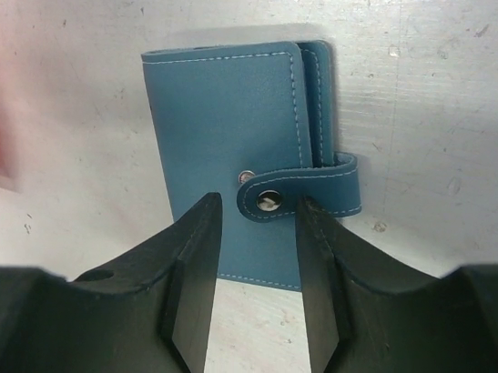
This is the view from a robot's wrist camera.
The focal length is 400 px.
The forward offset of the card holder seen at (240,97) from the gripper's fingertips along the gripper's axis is 2.9 cm.
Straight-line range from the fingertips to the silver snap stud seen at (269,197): 0.6 cm.
